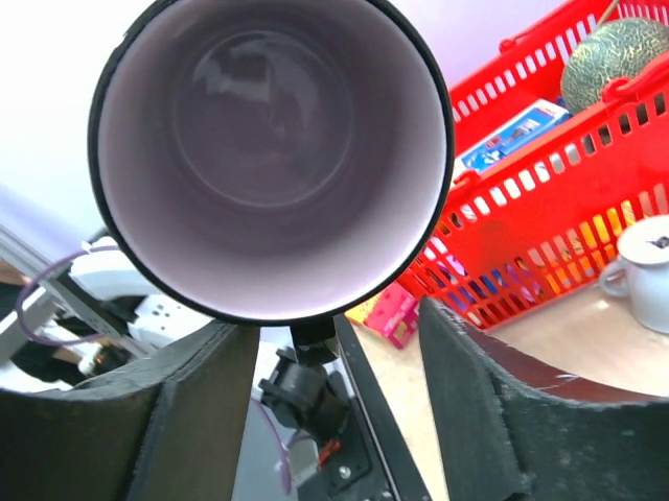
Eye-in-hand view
Sideways, where's the red basket seen at <528, 232> compared to the fingertips in centimetres? A rough figure will do. Format: JSON Use signs: + is right. -> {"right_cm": 20}
How far is the mug seen at <638, 276> from the end of the gripper fingers in centimetres? A rough figure will do. Format: JSON -> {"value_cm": 39}
depth of the red basket seen at <528, 232>
Use centimetres. A rough figure will do. Format: JSON -> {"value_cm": 45}
